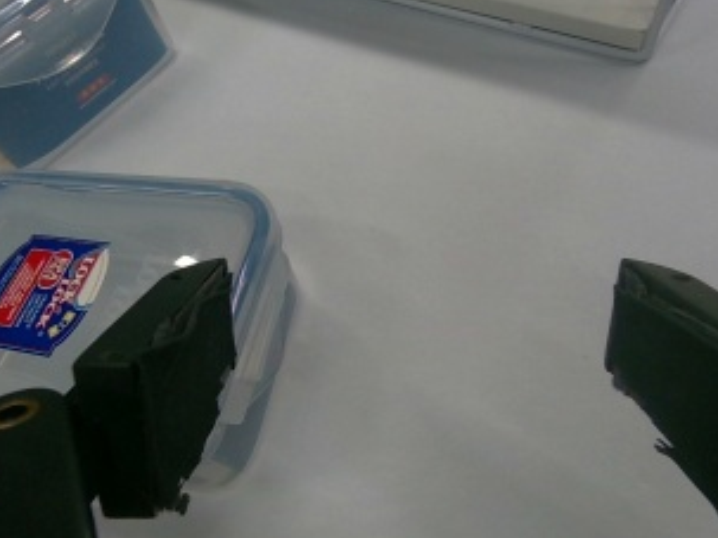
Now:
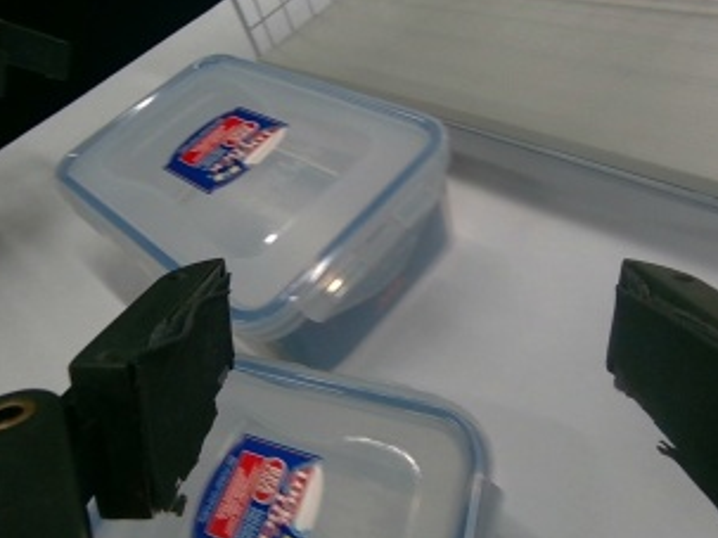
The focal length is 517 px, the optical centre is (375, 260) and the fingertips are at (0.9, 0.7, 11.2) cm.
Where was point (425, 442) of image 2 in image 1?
[212, 219]
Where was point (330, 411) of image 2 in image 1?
[120, 206]
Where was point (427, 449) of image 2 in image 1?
[214, 226]
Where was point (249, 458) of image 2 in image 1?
[37, 254]
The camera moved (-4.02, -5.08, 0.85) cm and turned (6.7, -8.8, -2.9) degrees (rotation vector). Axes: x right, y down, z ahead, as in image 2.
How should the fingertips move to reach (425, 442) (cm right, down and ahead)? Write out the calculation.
In image 1: (212, 219)
Lens distortion: small
Corrected for the turn = (212, 219) rotated by (-6.7, 8.8, 2.9) degrees = (297, 274)
Shift in y = 274 − 442 = -168 px
Pixels from centre = 274 − 260 = 14 px
Depth = (focal length × move down − pixels from centre × move ahead) ÷ shift = (517 × (-5.08) − 14 × 0.85) ÷ (-168) = (-2626.36 − 11.9) ÷ (-168) = -2638.26 ÷ (-168) = 15.7 cm
Right of the camera = (x − centre x) × depth ÷ focal length = (425 − 375) × 15.7 ÷ 517 = 1.5 cm
Down from the camera = (y − centre y) × depth ÷ focal length = (442 − 260) × 15.7 ÷ 517 = 5.5 cm
Offset = (right, down, depth) − fingertips = (1.5, 5.5, 15.7) − (0.9, 0.7, 11.2) = (0.6, 4.8, 4.5) cm
Would closing now pinch that exact spot? no
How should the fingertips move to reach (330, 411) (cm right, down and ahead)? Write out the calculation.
In image 1: (120, 206)
Lens distortion: small
Corrected for the turn = (120, 206) rotated by (-6.7, 8.8, 2.9) degrees = (215, 258)
Shift in y = 258 − 411 = -153 px
Pixels from centre = 258 − 260 = -2 px
Depth = (focal length × move down − pixels from centre × move ahead) ÷ shift = (517 × (-5.08) − (-2) × 0.85) ÷ (-153) = (-2626.36 − (-1.7)) ÷ (-153) = -2624.66 ÷ (-153) = 17.2 cm
Right of the camera = (x − centre x) × depth ÷ focal length = (330 − 375) × 17.2 ÷ 517 = -1.5 cm
Down from the camera = (y − centre y) × depth ÷ focal length = (411 − 260) × 17.2 ÷ 517 = 5.0 cm
Offset = (right, down, depth) − fingertips = (-1.5, 5.0, 17.2) − (0.9, 0.7, 11.2) = (-2.4, 4.3, 6.0) cm
Would closing now pinch that exact spot? no
